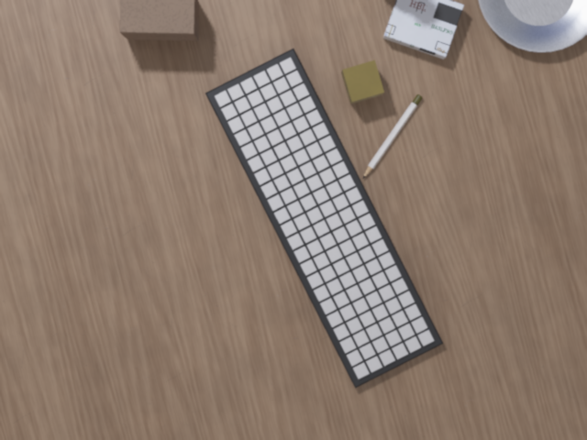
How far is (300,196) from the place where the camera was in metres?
1.68

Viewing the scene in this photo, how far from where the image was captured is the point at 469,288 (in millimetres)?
1699

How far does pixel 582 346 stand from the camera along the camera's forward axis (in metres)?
1.70

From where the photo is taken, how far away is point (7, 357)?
170.0 centimetres

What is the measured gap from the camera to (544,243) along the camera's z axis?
169.7 cm

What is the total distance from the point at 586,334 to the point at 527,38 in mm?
396

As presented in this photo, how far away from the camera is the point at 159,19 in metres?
1.62

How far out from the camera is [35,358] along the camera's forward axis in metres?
1.70

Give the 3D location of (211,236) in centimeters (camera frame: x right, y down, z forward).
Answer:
(-10.8, 2.2, 169.7)

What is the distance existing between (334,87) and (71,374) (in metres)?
0.51

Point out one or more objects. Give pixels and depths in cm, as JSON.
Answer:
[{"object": "box", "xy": [424, 25], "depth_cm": 166.4}, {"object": "pencil", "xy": [393, 134], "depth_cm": 168.6}]

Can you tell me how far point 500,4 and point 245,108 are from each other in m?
0.36

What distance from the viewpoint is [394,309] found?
1.68m

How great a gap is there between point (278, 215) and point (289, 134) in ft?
0.35

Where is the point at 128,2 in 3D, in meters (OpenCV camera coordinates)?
(-0.207, -0.273, 1.615)
